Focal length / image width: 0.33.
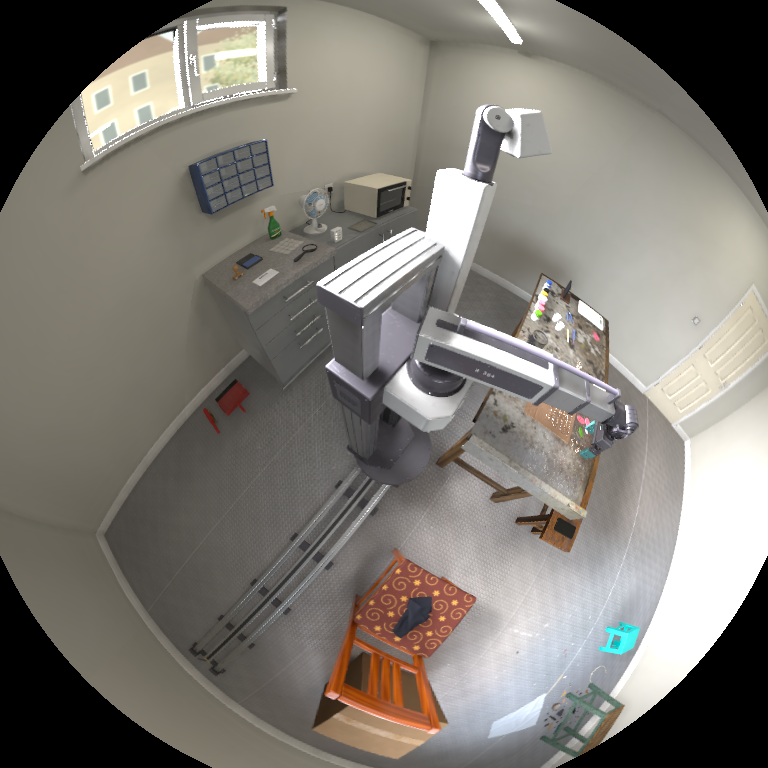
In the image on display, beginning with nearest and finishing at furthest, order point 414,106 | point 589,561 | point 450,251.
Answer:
point 450,251 → point 589,561 → point 414,106

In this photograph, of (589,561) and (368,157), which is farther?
(368,157)

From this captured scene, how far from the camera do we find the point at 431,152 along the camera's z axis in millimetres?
1802

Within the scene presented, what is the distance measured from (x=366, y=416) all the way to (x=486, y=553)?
4.432 feet

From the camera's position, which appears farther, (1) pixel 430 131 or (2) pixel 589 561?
(1) pixel 430 131

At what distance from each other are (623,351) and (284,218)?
11.583 ft

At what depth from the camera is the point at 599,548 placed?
1200 mm

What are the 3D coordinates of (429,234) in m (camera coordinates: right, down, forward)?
(0.104, -0.343, 0.506)

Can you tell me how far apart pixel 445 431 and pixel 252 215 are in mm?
1917

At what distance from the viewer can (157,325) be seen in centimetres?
104.3

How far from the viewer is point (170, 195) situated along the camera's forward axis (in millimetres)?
675

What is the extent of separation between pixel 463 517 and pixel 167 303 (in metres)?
2.221

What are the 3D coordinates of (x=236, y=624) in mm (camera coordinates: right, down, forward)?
(-955, 1557, 899)

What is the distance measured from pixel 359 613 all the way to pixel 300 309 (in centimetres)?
157.0

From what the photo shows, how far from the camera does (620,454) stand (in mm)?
1604

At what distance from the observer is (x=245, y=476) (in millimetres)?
1433

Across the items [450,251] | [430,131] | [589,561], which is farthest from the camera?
[430,131]

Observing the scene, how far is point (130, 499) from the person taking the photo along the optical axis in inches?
45.99

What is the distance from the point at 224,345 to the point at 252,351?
0.998 ft

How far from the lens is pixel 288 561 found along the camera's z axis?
119.5cm

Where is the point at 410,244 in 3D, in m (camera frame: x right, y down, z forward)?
(0.058, -0.307, 0.498)

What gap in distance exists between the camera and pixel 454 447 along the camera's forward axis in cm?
121.8

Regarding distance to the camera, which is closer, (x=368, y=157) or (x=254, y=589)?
(x=254, y=589)
